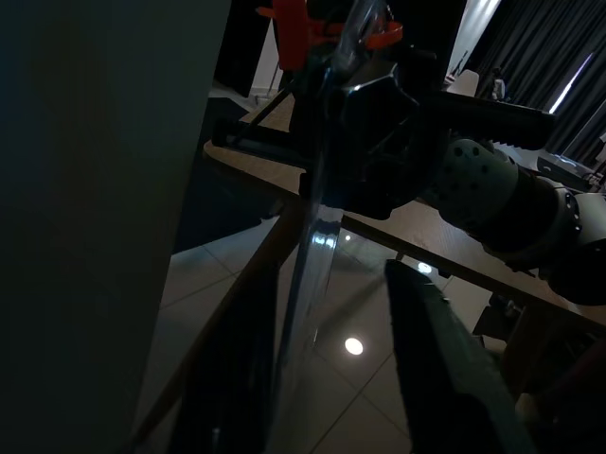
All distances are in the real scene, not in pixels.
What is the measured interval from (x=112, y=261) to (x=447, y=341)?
410 millimetres

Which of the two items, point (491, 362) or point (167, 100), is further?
point (167, 100)

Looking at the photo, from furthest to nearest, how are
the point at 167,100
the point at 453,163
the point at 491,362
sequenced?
the point at 167,100 > the point at 453,163 > the point at 491,362

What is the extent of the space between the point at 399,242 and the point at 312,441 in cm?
74.7

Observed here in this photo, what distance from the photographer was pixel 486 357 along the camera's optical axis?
0.07 m

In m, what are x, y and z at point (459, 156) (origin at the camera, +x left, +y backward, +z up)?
(-0.096, -0.229, 0.045)

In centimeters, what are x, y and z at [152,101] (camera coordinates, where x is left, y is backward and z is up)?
(13.2, -33.1, 11.4)

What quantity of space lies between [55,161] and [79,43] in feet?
0.30

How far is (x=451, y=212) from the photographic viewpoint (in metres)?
0.25

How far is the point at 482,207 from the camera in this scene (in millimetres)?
243

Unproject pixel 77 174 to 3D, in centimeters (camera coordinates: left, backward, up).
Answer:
(19.1, -31.7, 4.8)

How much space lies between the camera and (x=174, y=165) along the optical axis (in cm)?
39.5

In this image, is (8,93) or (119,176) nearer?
(8,93)

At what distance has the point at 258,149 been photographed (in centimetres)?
16.9

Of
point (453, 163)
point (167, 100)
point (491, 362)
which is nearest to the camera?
point (491, 362)

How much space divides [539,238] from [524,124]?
13.5 centimetres

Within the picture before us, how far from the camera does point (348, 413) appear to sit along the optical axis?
3.456 ft

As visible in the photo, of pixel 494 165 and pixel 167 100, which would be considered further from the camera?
pixel 167 100

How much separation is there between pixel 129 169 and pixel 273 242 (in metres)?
0.22

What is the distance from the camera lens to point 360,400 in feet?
3.62

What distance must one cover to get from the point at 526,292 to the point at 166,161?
0.44 meters

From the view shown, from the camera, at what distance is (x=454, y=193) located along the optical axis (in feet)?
0.78

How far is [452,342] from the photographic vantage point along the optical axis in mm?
72
